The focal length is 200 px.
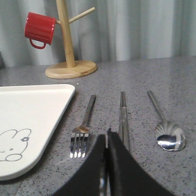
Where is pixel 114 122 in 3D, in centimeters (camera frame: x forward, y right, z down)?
(31.4, 2.7, 3.9)

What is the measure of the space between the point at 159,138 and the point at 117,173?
0.669 feet

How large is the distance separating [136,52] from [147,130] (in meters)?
0.41

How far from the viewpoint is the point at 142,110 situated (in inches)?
13.52

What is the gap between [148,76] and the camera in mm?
491

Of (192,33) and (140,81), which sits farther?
(192,33)

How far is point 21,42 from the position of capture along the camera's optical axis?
68.1 cm

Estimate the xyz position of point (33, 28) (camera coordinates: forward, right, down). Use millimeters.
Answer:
(496, -158, -171)

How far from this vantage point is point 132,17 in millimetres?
597

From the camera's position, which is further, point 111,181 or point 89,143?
point 89,143

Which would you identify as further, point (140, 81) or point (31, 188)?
point (140, 81)

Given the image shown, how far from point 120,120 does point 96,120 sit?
3.9cm

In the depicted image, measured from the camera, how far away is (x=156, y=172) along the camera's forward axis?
21.7 centimetres

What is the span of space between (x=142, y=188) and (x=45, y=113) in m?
0.32

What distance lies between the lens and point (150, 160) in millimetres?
234

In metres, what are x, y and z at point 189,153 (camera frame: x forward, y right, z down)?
(0.239, 0.109, 0.066)

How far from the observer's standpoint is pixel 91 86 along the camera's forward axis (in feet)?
1.52

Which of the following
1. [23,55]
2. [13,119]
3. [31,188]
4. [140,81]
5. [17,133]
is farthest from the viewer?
[23,55]

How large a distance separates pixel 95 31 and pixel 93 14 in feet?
0.16

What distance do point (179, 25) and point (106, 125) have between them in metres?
0.46

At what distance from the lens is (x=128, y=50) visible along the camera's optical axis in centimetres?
63.8

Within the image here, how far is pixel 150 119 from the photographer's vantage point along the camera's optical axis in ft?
1.03

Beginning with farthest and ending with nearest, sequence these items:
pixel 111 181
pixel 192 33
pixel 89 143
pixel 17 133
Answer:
pixel 192 33
pixel 17 133
pixel 89 143
pixel 111 181
